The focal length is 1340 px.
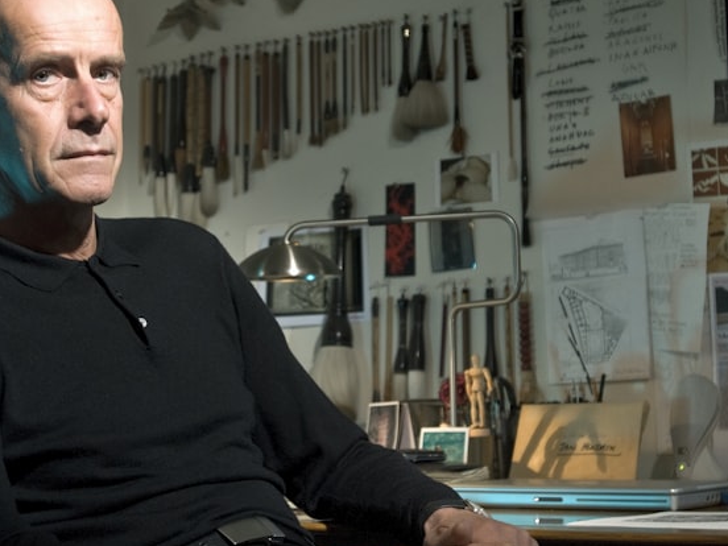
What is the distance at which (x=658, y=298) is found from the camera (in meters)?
3.11

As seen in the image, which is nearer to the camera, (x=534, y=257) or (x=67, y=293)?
(x=67, y=293)

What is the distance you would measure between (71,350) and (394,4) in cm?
218

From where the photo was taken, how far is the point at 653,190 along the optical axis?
3142 millimetres

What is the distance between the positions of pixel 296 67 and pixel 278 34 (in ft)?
0.42

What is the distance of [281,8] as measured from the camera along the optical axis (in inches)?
151

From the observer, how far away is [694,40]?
311 cm

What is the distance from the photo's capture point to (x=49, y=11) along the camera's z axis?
1.71 meters

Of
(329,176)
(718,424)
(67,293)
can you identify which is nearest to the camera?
(67,293)

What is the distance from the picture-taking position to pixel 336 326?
3.53 meters

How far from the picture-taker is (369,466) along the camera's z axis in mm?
1791

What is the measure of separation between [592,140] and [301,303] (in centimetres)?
95

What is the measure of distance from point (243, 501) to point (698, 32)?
1.91m

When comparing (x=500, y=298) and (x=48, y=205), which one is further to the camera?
(x=500, y=298)

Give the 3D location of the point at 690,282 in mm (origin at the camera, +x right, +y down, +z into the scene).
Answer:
(740, 22, 3070)

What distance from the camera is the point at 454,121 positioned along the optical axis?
346 centimetres

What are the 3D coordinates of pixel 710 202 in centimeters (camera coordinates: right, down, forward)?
(78, -16, 306)

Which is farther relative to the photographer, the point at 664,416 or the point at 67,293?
the point at 664,416

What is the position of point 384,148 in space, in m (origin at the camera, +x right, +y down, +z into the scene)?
(0.05, -0.33, 3.59)

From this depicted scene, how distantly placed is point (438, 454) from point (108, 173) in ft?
3.52

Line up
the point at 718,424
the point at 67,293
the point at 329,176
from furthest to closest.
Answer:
the point at 329,176
the point at 718,424
the point at 67,293

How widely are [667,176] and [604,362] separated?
46cm

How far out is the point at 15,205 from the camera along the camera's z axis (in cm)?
173
